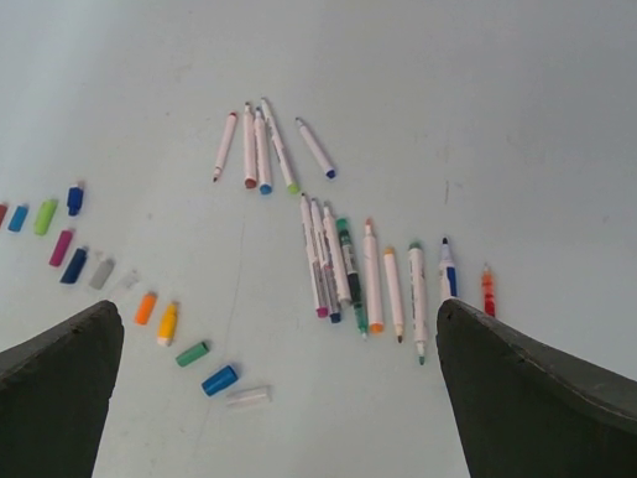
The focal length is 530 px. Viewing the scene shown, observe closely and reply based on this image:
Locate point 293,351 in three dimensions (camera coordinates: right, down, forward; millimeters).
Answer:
(-24, 104, 494)

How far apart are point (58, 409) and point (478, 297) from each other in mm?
428

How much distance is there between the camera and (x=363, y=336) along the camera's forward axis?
0.487 meters

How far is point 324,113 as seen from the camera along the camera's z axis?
0.590 m

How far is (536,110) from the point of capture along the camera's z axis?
54.7cm

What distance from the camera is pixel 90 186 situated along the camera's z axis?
0.608m

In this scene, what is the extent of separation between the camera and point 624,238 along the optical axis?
48.4 cm

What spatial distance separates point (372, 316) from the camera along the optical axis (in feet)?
1.585

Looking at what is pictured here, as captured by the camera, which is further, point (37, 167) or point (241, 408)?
point (37, 167)

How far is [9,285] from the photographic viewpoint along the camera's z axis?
575 millimetres

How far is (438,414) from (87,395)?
0.385 m

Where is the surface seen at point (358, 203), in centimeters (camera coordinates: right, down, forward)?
(3.9, -3.5, 54.1)

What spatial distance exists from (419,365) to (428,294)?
0.214 ft

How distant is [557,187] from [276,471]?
1.193ft

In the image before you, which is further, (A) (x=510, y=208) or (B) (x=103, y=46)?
(B) (x=103, y=46)

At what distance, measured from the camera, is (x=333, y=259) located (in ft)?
1.679

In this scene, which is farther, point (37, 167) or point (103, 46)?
point (103, 46)

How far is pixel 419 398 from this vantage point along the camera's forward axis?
18.12 inches

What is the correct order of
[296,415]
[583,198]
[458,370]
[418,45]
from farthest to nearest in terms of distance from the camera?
1. [418,45]
2. [583,198]
3. [296,415]
4. [458,370]

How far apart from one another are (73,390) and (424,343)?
39.4 centimetres

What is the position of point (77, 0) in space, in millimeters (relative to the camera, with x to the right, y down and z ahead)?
(-346, -341, 740)

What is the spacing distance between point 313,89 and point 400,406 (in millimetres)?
352

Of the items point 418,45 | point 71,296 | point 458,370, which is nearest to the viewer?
point 458,370
